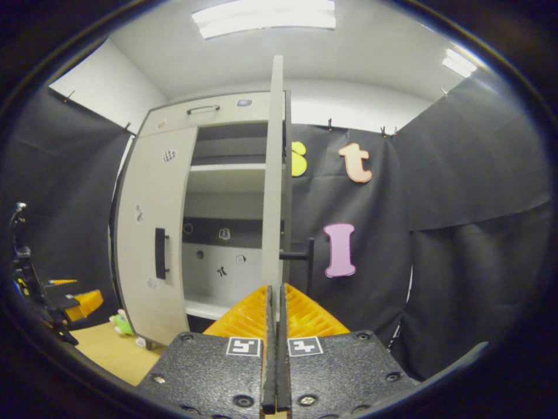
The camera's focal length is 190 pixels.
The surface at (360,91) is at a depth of 131 centimeters.
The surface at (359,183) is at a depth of 95 centimeters.
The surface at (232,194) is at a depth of 69 centimeters.
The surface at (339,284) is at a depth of 85 centimeters.
